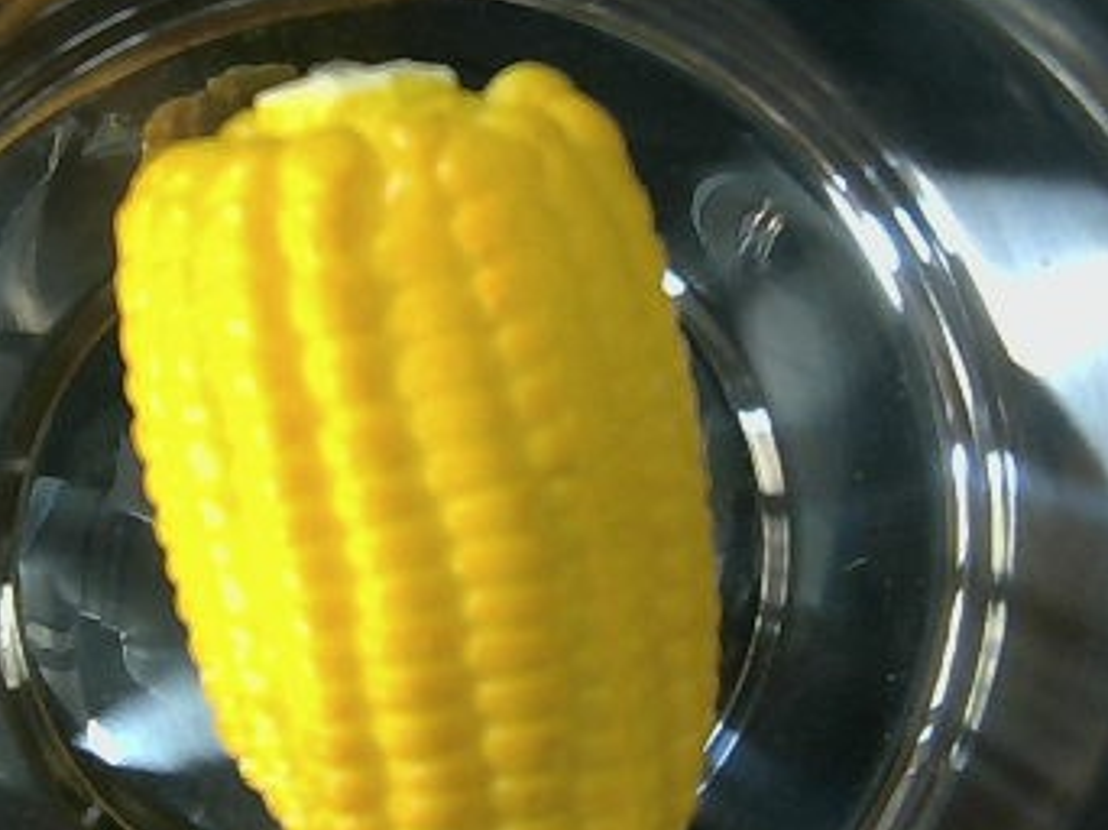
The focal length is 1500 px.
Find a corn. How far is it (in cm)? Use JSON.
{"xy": [413, 406], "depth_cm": 11.9}
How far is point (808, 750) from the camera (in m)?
0.252
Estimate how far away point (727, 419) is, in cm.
25.6
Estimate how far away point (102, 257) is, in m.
0.234
